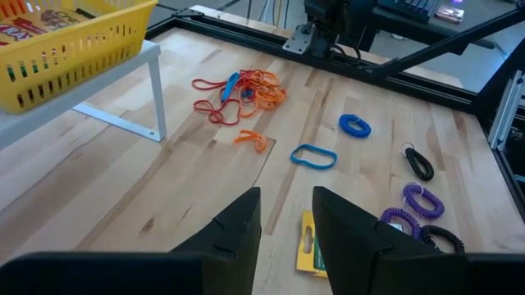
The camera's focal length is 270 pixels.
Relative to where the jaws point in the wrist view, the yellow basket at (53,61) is fifty-one millimetres up.
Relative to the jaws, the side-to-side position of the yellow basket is one hundred sixty-two millimetres to the left.
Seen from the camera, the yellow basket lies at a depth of one hundred eighty-nine millimetres.
